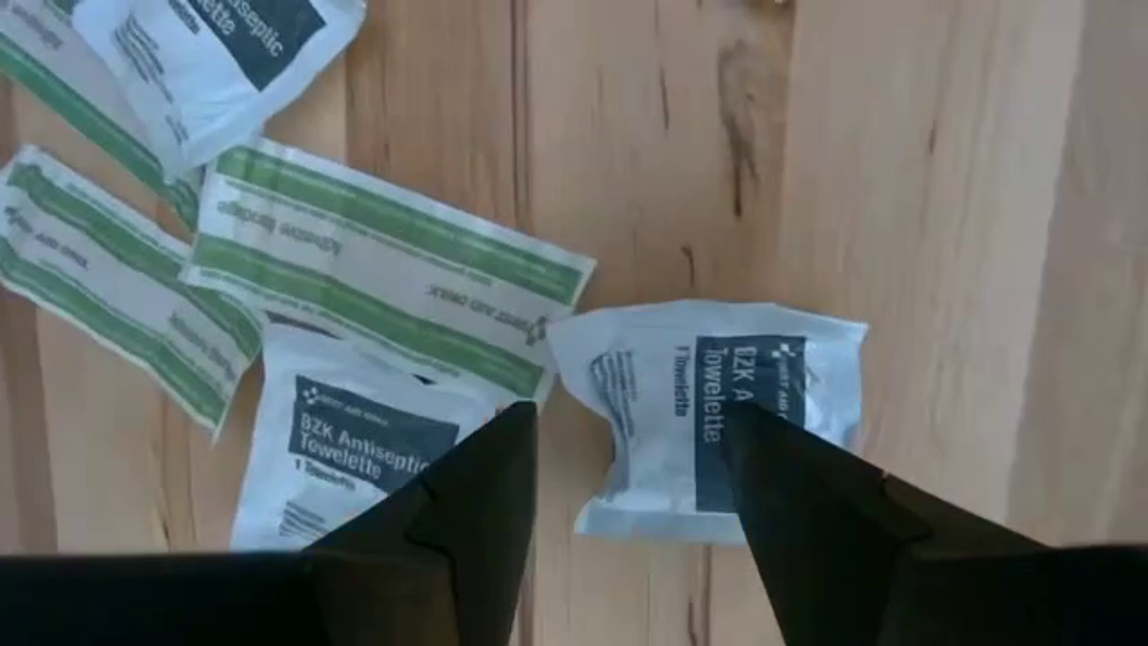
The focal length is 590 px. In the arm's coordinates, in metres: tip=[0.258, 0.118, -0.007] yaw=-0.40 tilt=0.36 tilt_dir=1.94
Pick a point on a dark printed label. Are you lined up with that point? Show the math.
Dark printed label: pixel (365, 438)
Spot straight below the gripper: (639, 423)
Gap right in the image ≈ -0.058 m
Gap up in the image ≈ -0.007 m
Image right, in the arm's axes = (cos(yaw), sin(yaw)) = (cos(-0.40), sin(-0.40)) = (0.921, -0.389)
Image up, in the arm's axes = (-sin(yaw), cos(yaw)) = (0.389, 0.921)
Move = gap right × image right + gap up × image up = -0.058 × (0.921, -0.389) + (-0.007) × (0.389, 0.921) = (-0.056, 0.016) m
Target = tip + move = (0.258, 0.118) + (-0.056, 0.016) = (0.202, 0.134) m
Distance to move = √((-0.056)² + 0.016²) = 0.058 m
Lined up (within 0.02 m)? 0.058 ≥ 0.02, so no
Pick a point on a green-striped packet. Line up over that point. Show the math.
Green-striped packet: pixel (90, 259)
Spot straight below the gripper: (639, 423)
Gap right in the image ≈ -0.126 m
Gap up in the image ≈ 0.030 m
Image right, in the arm's axes = (cos(yaw), sin(yaw)) = (cos(-0.40), sin(-0.40)) = (0.921, -0.389)
Image up, in the arm's axes = (-sin(yaw), cos(yaw)) = (0.389, 0.921)
Move = gap right × image right + gap up × image up = -0.126 × (0.921, -0.389) + 0.030 × (0.389, 0.921) = (-0.104, 0.077) m
Target = tip + move = (0.258, 0.118) + (-0.104, 0.077) = (0.154, 0.195) m
Distance to move = √((-0.104)² + 0.077²) = 0.129 m
Lined up before the move (within 0.02 m)? 0.129 ≥ 0.02, so no
